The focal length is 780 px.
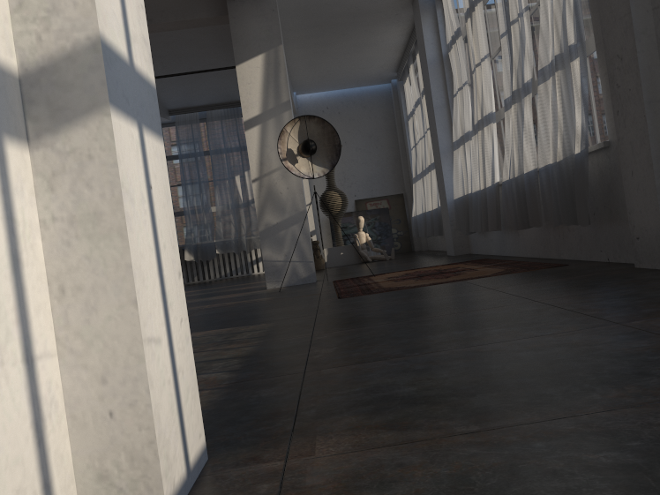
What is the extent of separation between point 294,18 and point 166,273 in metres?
11.2

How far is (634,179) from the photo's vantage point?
4.66 m

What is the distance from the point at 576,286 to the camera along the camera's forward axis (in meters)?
4.21

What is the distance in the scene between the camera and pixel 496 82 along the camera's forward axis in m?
8.82

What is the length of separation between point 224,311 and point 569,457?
5.37m

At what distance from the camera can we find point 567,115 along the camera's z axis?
5723mm

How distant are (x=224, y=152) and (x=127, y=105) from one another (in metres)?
16.9

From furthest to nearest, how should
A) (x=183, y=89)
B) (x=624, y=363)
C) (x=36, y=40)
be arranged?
(x=183, y=89) > (x=624, y=363) > (x=36, y=40)

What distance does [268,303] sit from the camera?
659 centimetres

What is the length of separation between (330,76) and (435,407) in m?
15.3

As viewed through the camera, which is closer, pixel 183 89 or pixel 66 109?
pixel 66 109

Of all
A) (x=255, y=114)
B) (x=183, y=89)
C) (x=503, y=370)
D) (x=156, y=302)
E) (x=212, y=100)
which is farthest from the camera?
(x=212, y=100)

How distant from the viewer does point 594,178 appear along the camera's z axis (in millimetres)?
5724

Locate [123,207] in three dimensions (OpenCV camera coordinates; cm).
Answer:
(-33, -6, 128)

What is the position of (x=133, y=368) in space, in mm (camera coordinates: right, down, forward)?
(-314, 194, 1284)

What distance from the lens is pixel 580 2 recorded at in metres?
5.40

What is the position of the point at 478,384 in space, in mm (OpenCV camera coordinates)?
(387, 356, 2019)

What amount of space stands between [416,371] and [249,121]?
740cm

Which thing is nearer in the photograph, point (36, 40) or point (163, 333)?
point (36, 40)

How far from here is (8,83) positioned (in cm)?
124

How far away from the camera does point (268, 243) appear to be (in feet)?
30.8

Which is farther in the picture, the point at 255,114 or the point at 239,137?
the point at 239,137

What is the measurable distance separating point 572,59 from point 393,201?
12.7 meters
